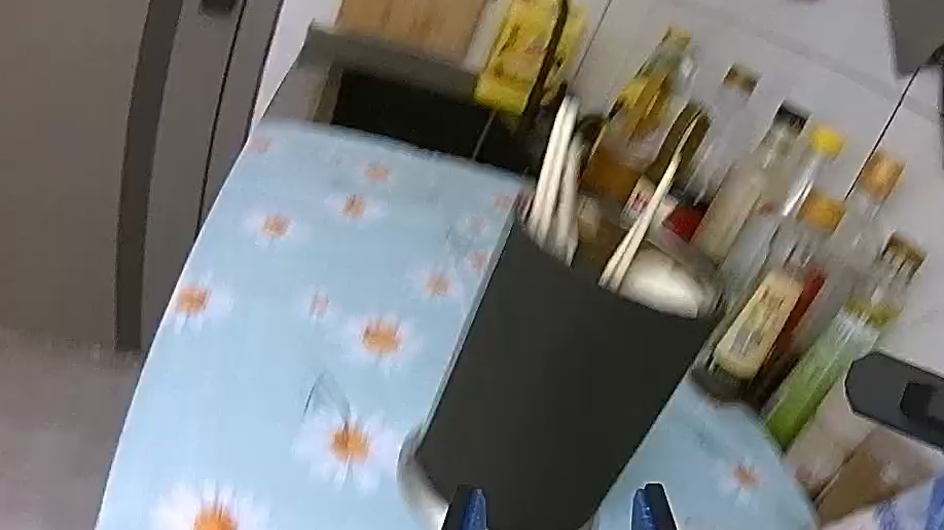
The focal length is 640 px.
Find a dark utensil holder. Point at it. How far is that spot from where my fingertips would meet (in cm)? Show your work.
Where the fingertips would meet: at (562, 513), depth ≈ 13.1 cm
Dark utensil holder: at (561, 376), depth ≈ 26.4 cm
Ahead = object depth − fingertip depth = 26.4 − 13.1 = 13.3 cm
Right of the fingertips ≈ 0.0 cm
Down from the fingertips ≈ -2.3 cm
Distance = √(ahead² + right² + down²) = √(13.3² + 0.0² + (-2.3)²) = 13.5 cm
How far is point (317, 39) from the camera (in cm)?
101.9
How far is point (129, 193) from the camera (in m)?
1.110
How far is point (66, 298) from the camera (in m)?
1.197
